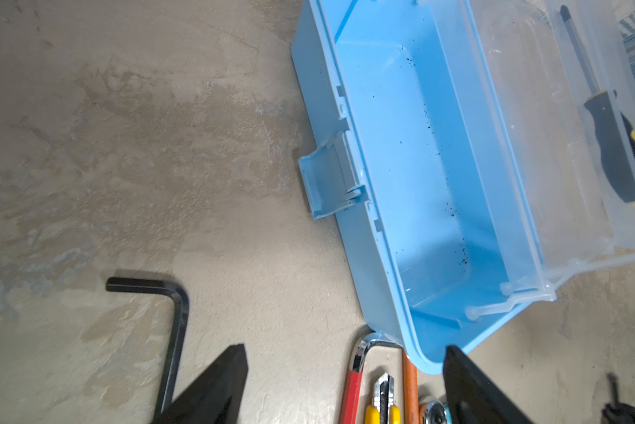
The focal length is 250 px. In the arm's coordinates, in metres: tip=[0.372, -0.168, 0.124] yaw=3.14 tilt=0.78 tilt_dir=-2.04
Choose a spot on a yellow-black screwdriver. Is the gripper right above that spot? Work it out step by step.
Yellow-black screwdriver: at (615, 154)
Going straight down, the gripper lands at: (282, 318)
Offset right in the picture ≈ 0.220 m
Offset up in the picture ≈ 0.110 m
Picture right, in the arm's axes = (cos(yaw), sin(yaw)) = (cos(3.14), sin(3.14)) = (-1.000, 0.002)
Picture up, in the arm's axes = (-sin(yaw), cos(yaw)) = (-0.002, -1.000)
Move = offset right * picture right + offset up * picture up = 0.220 * (-1.000, 0.002) + 0.110 * (-0.002, -1.000) = (-0.220, -0.110) m
New position = tip + move = (0.372, -0.168) + (-0.220, -0.110) = (0.152, -0.278) m
Distance to move = sqrt((-0.220)^2 + (-0.110)^2) = 0.246 m
Lined up (within 0.02 m)? 0.246 >= 0.02, so no
